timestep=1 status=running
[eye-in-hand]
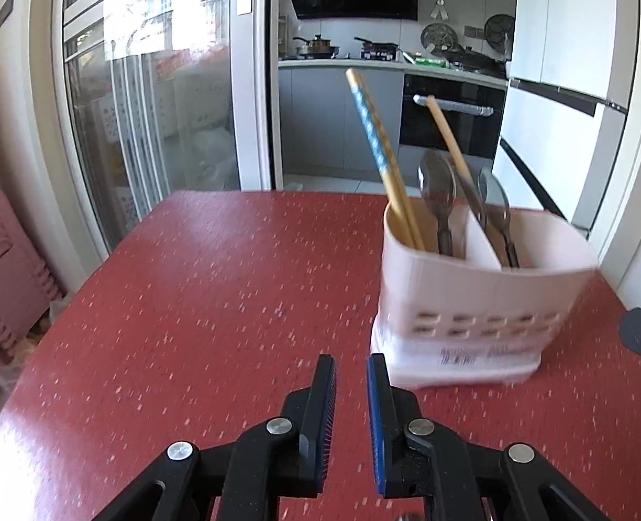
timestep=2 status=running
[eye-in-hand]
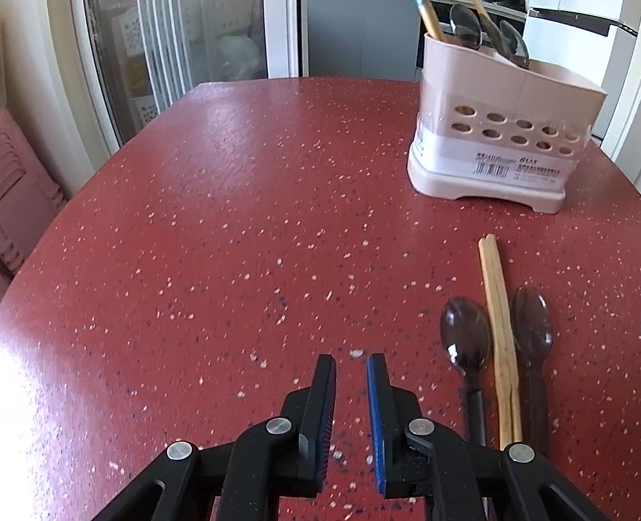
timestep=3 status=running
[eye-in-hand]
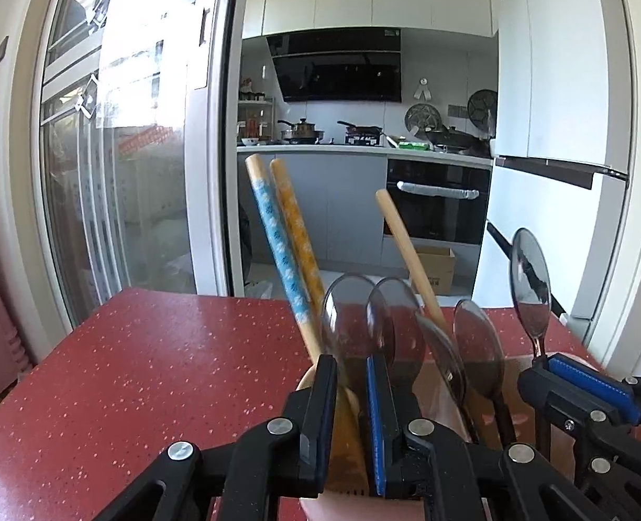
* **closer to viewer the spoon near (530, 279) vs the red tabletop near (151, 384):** the spoon
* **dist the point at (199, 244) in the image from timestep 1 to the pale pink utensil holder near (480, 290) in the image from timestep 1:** 37.4 centimeters
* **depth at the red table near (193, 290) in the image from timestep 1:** 35.3 centimeters
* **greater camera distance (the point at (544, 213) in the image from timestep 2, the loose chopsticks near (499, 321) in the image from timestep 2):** the point at (544, 213) in the image from timestep 2
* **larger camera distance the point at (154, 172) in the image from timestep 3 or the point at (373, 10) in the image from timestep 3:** the point at (373, 10) in the image from timestep 3
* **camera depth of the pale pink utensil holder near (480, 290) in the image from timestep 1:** 17.4 centimeters
